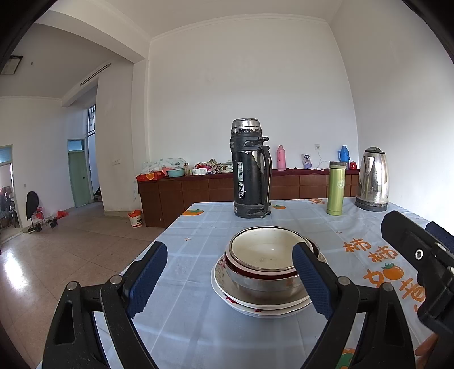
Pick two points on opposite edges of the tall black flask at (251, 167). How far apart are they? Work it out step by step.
True size ≈ 12.9 cm
Opposite edges: (232, 169), (272, 166)
Size in pixels = √((272 − 232)² + (169 − 166)²) = 40 px
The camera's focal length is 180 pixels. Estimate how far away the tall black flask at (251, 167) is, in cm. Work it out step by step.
Depth = focal length × true size / size in pixels = 180 × 12.9 / 40 = 58.0 cm
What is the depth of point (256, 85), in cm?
230.6
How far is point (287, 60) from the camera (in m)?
2.099
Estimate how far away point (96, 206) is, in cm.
414.6
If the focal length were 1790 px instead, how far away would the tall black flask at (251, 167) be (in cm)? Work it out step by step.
Depth = focal length × true size / size in pixels = 1790 × 12.9 / 40 = 577.3 cm
